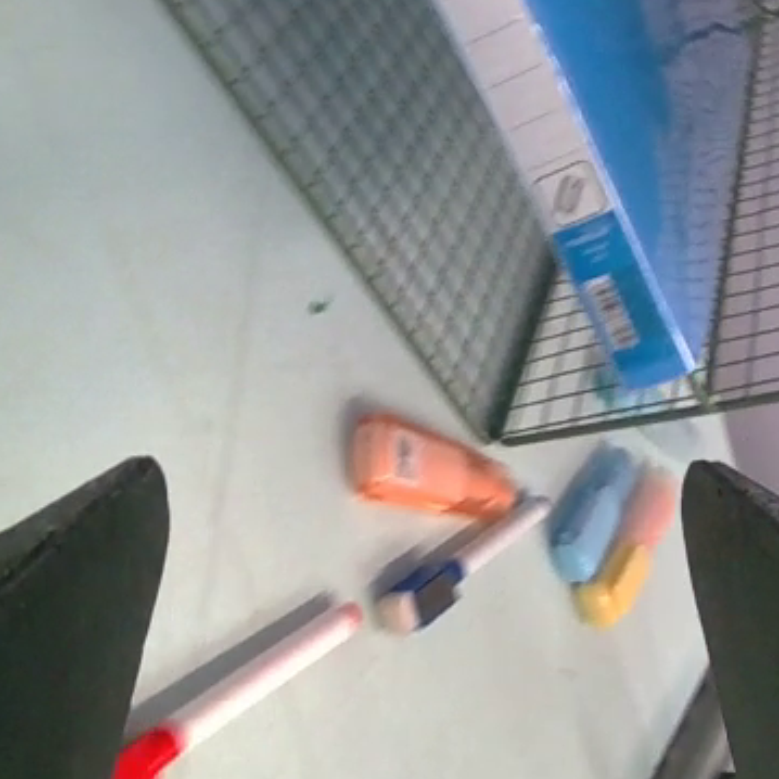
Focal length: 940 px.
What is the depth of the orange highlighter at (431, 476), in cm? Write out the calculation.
Real size ≈ 2.5 cm
Endpoints: (423, 510), (442, 437)
Size in pixels = √((442 - 423)² + (510 - 437)²) = 75 px
Distance = focal length · real size / size in pixels = 940 · 2.5 / 75 = 31.3 cm
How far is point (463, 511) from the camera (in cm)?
32.2
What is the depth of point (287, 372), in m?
0.28
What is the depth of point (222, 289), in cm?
25.9
